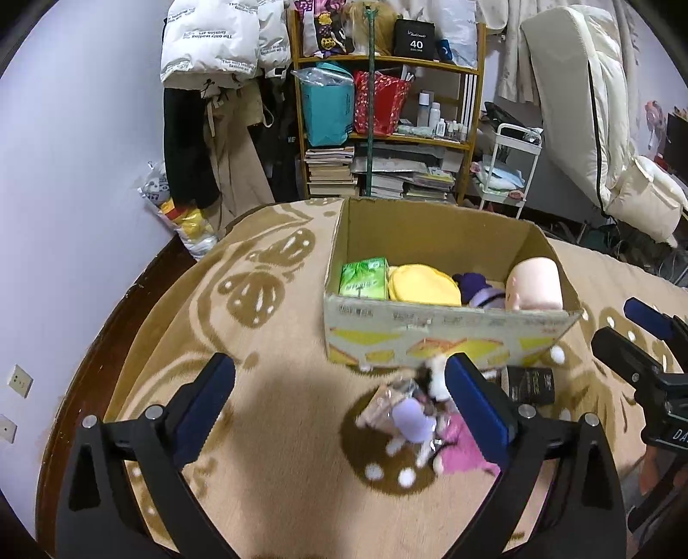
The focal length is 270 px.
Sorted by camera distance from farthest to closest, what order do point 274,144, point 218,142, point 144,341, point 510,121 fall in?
point 274,144 → point 218,142 → point 510,121 → point 144,341

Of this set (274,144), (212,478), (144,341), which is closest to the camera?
(212,478)

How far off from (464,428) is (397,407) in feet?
0.217

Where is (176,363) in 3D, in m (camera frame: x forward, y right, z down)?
(0.270, -0.203, 0.102)

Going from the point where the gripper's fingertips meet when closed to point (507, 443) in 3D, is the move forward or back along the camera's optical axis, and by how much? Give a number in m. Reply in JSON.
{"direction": "back", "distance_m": 0.075}

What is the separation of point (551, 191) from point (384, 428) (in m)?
1.631

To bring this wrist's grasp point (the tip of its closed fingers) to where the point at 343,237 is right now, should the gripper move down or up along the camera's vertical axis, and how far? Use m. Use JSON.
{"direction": "up", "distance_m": 0.081}

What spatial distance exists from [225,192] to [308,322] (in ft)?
2.880

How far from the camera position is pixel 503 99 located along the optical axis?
0.851 m

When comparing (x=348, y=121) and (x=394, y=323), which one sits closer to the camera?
(x=394, y=323)

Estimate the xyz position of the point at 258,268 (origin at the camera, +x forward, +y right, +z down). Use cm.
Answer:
(38.6, -12.3, -1.8)

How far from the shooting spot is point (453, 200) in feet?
3.531

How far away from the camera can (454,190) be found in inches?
41.67

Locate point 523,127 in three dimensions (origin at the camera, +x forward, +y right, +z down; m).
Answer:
(0.638, 0.630, -0.528)

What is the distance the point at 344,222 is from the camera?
0.274m

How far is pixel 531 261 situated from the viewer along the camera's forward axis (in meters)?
0.200

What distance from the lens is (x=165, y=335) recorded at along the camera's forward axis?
1.046ft

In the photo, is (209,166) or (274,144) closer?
(209,166)

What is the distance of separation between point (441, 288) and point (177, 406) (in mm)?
271

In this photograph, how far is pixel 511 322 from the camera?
0.597 feet

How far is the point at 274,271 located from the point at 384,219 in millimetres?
179

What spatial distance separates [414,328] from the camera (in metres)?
0.200

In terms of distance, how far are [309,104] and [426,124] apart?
0.483 m

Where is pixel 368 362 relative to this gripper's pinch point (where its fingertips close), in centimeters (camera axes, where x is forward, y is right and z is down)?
(12.5, 2.8, 4.7)

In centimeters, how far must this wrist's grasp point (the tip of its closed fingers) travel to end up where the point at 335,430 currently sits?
13.9

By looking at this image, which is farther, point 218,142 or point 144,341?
point 218,142

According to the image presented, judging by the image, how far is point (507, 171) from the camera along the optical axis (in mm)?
860
